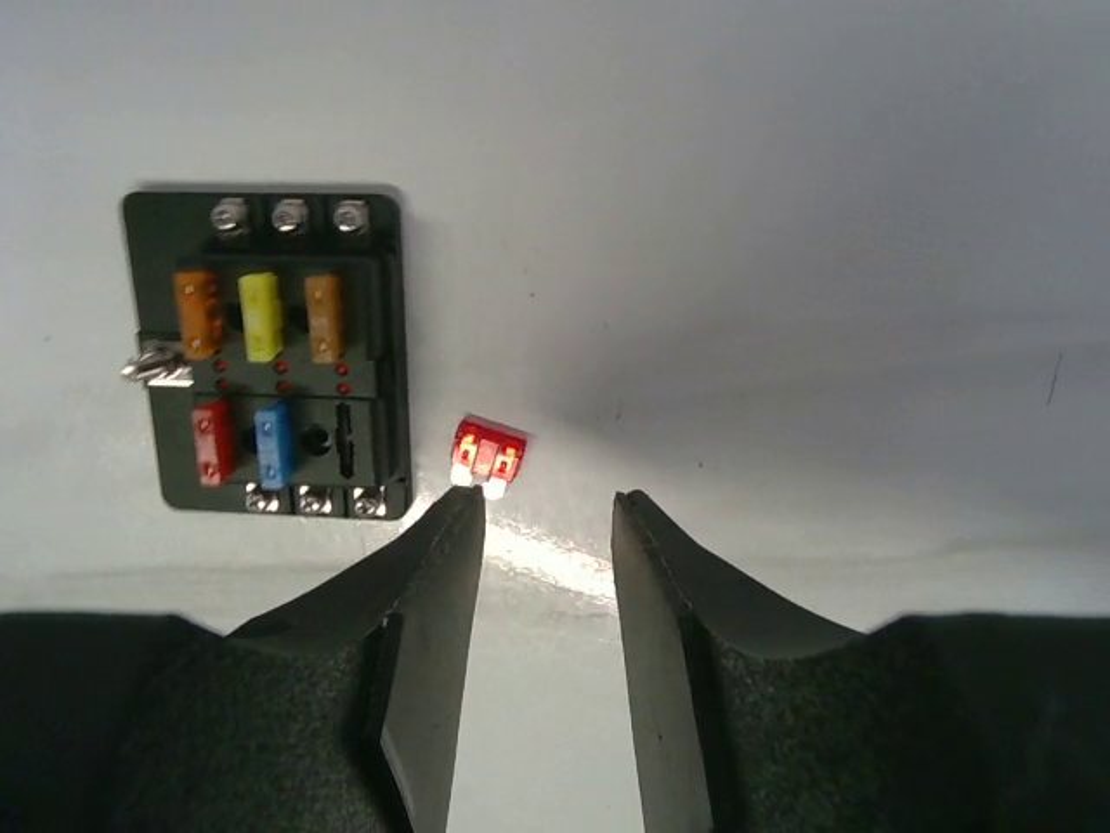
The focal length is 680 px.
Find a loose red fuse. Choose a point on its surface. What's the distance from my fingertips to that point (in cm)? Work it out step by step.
Where the fingertips would meet: at (534, 503), depth ≈ 14.9 cm
Loose red fuse: at (486, 455), depth ≈ 18.2 cm
Forward = object depth − fingertip depth = 18.2 − 14.9 = 3.3 cm
Right of the fingertips ≈ -1.4 cm
Down from the fingertips ≈ -0.9 cm
Total distance = √(forward² + right² + down²) = √(3.3² + (-1.4)² + (-0.9)²) = 3.7 cm
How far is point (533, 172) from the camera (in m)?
0.163
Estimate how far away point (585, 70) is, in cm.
15.5
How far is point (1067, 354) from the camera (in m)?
0.166
